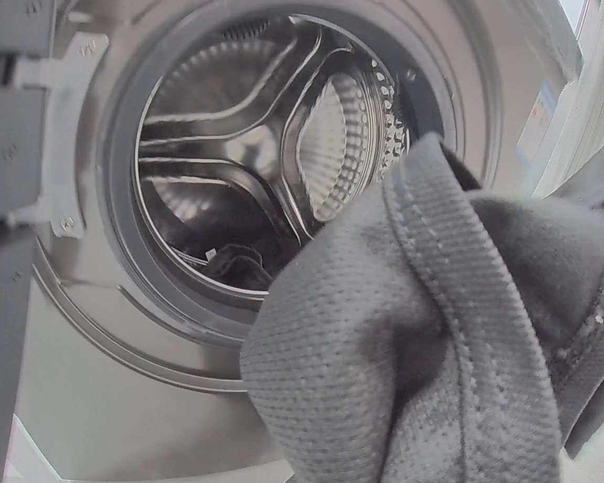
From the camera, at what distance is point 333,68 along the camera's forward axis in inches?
18.15

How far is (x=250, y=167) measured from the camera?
1.555 feet

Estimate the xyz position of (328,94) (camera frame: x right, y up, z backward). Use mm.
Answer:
(40, 272, -477)

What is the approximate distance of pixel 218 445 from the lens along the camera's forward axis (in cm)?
31.2

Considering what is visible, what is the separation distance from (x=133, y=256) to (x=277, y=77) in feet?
1.227

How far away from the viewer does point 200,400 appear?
26.6 centimetres

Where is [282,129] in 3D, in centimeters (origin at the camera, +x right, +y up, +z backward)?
(-3.7, 19.0, -46.0)

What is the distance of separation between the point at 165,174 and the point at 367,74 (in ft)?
1.261

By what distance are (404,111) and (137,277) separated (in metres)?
0.300

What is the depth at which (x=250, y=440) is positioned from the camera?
331 millimetres

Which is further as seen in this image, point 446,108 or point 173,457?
point 173,457

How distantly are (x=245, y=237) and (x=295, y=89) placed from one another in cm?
27.7

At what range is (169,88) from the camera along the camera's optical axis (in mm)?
395

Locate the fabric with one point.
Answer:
[439, 351]

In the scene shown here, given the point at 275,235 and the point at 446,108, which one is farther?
the point at 275,235

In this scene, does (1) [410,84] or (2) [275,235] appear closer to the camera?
(1) [410,84]

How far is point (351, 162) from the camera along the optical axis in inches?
21.98

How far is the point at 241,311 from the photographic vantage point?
11.42 inches
